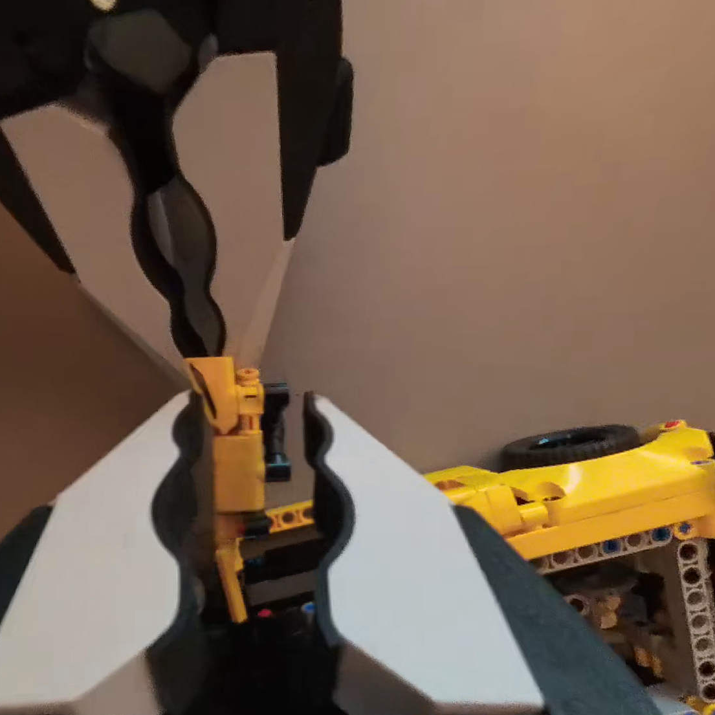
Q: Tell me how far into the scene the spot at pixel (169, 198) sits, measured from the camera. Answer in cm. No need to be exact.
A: 20 centimeters
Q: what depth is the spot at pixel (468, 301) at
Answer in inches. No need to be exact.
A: 9 inches
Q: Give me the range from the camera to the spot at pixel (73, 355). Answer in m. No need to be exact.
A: 0.18 meters
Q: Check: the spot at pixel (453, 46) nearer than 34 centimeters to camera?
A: yes
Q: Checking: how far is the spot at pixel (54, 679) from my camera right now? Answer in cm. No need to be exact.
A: 5 centimeters
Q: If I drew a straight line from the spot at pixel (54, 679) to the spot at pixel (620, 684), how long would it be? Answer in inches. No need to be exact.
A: 3 inches
